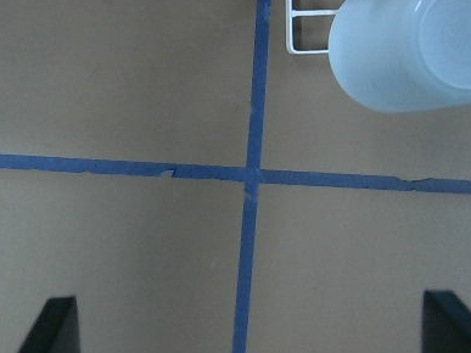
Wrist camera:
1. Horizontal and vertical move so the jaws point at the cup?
84 millimeters right / 76 millimeters up
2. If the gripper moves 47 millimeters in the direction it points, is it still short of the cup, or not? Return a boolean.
true
